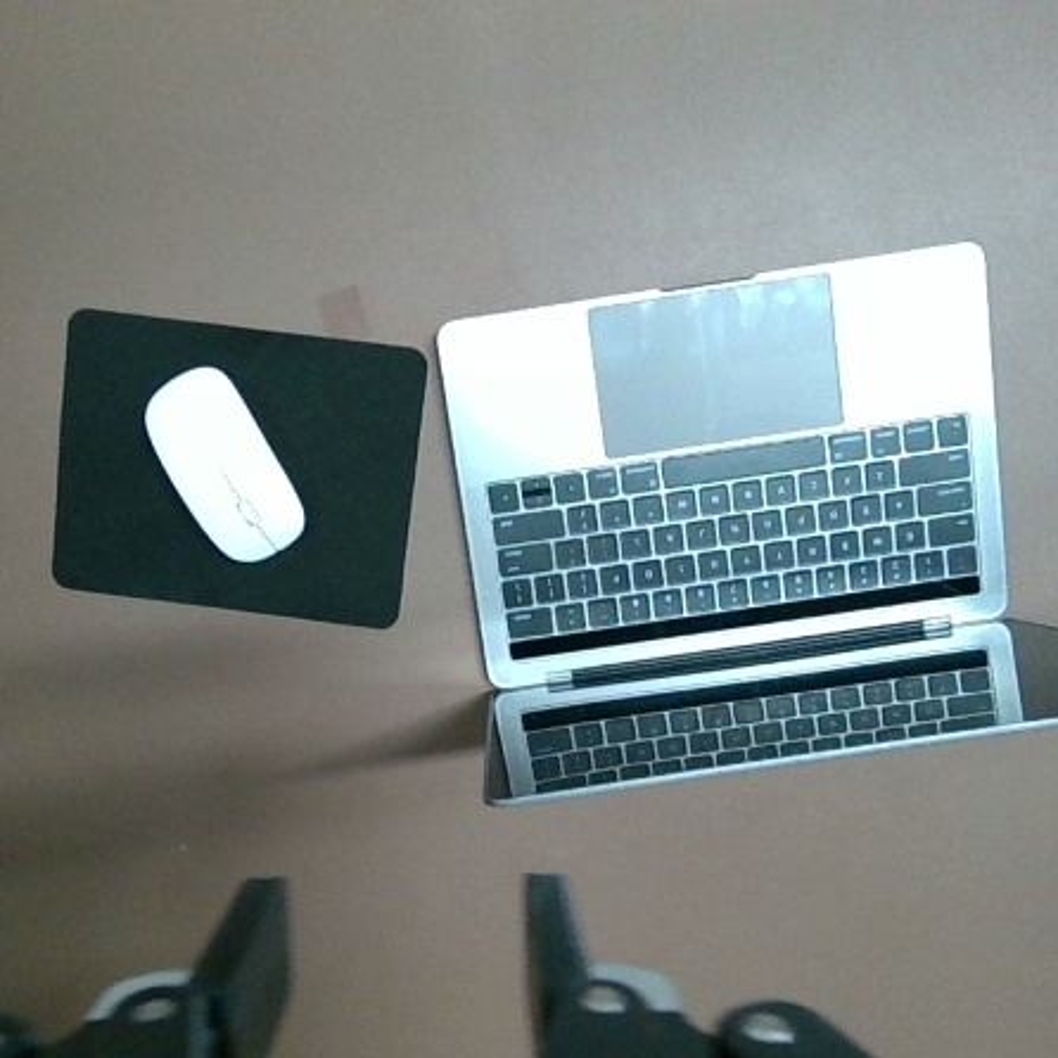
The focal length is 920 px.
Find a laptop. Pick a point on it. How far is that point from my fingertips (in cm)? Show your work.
Where the fingertips would meet: pixel (405, 927), depth ≈ 16.4 cm
Laptop: pixel (731, 508), depth ≈ 52.1 cm
Ahead = object depth − fingertip depth = 52.1 − 16.4 = 35.7 cm
Right of the fingertips ≈ 16.3 cm
Down from the fingertips ≈ -10.2 cm
Distance = √(ahead² + right² + down²) = √(35.7² + 16.3² + (-10.2)²) = 40.5 cm
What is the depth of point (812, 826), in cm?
55.2
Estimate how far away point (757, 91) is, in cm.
49.5
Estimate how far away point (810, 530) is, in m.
0.522
